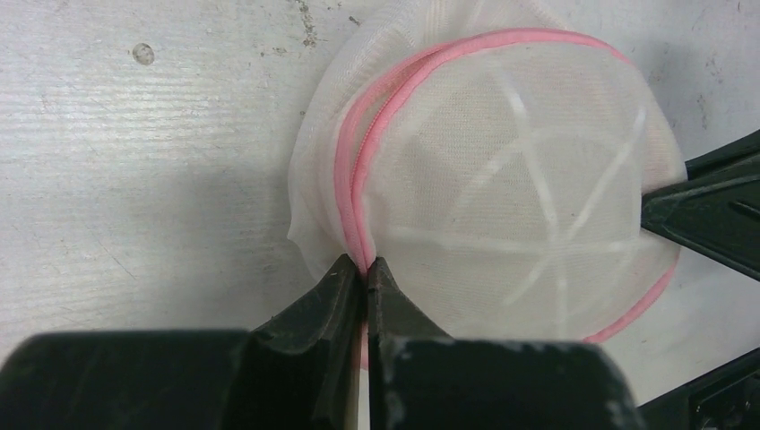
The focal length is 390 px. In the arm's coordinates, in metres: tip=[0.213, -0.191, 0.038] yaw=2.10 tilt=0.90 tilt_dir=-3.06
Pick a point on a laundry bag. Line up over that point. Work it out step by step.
Laundry bag: pixel (487, 148)
Where the gripper would land: (336, 251)
Gap right in the image ≈ 0.038 m
Gap up in the image ≈ 0.044 m
Image right, in the arm's axes = (cos(yaw), sin(yaw)) = (cos(2.10), sin(2.10)) = (-0.505, 0.863)
Image up, in the arm's axes = (-sin(yaw), cos(yaw)) = (-0.863, -0.505)
Move = gap right × image right + gap up × image up = 0.038 × (-0.505, 0.863) + 0.044 × (-0.863, -0.505) = (-0.057, 0.011) m
Goal = tip + move = (0.213, -0.191) + (-0.057, 0.011) = (0.156, -0.180) m
Distance to move = √((-0.057)² + 0.011²) = 0.058 m
Already lined up (within 0.02 m)? 0.058 ≥ 0.02, so no
